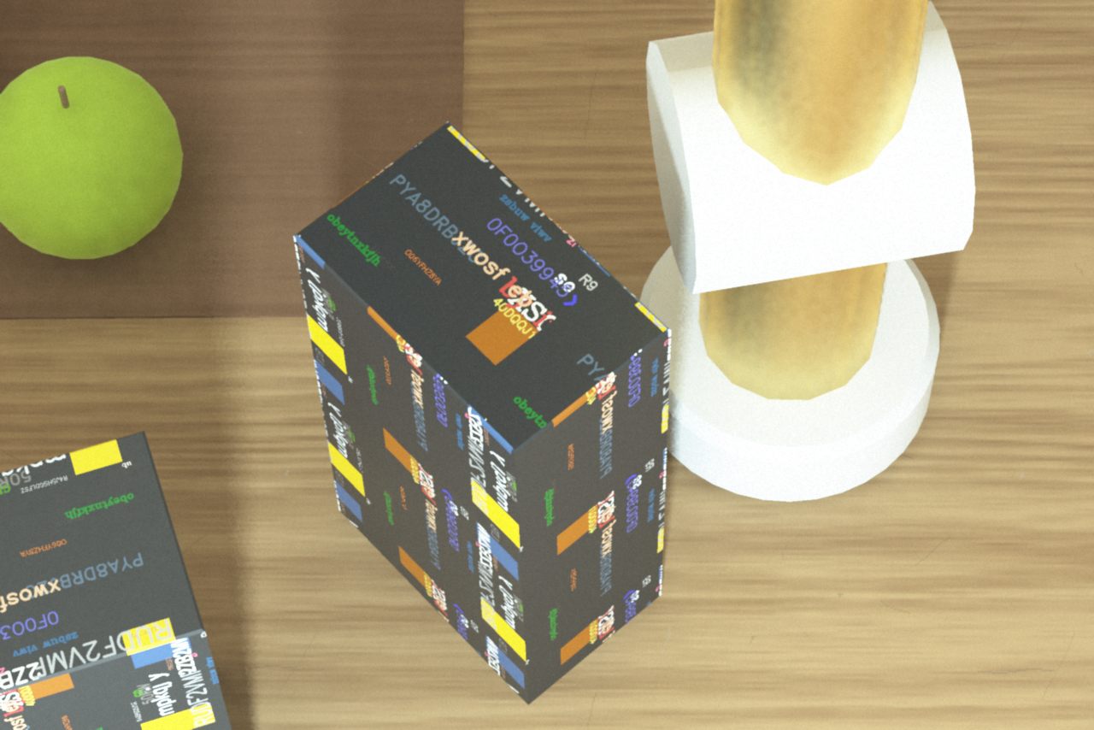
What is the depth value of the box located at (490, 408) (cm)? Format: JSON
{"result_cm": 86}
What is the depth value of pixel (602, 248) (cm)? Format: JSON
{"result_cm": 109}
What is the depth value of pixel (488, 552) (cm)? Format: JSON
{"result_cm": 93}
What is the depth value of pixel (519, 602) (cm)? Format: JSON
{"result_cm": 94}
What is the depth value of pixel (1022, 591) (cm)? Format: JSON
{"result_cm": 103}
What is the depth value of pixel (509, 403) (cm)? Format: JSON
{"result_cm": 86}
